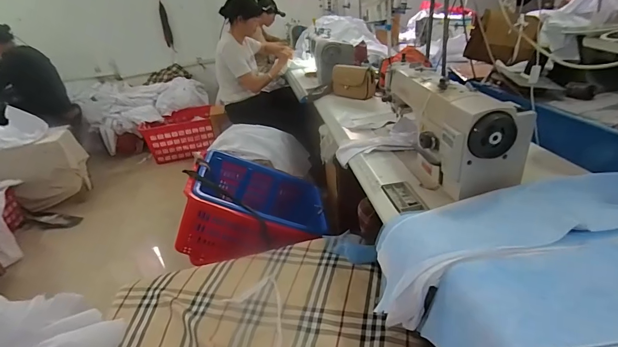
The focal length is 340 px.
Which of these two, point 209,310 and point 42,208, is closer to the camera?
point 209,310

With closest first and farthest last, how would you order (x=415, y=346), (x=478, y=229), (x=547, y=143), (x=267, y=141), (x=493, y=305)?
(x=493, y=305) → (x=478, y=229) → (x=415, y=346) → (x=547, y=143) → (x=267, y=141)

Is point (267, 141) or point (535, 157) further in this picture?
point (267, 141)

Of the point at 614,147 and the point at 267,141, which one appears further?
the point at 267,141

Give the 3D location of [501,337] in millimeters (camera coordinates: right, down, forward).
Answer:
(266, 227, 465)

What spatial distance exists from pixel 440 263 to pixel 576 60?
3.990 feet

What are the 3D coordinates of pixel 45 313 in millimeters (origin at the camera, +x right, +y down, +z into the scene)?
(-616, 327, 784)

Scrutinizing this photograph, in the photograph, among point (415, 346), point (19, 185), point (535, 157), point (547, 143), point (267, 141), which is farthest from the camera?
point (19, 185)

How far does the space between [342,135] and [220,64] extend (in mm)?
1226

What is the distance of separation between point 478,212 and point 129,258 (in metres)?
1.883

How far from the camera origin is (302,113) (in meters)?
2.422

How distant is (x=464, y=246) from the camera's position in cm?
59.5

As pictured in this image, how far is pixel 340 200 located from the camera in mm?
1579

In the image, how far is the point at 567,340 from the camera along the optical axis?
42.4cm

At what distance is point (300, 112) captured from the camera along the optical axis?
7.950 ft

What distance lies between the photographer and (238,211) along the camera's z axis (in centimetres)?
126.1

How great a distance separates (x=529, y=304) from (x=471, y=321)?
8.4cm

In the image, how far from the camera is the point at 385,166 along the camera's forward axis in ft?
3.000

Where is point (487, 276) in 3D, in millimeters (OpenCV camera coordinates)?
(279, 162, 526)

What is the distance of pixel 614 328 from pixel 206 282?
94.4 cm

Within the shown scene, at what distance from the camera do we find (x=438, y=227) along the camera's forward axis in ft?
2.135

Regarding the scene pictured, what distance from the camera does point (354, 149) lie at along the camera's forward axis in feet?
3.432

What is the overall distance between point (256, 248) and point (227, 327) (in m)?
0.413
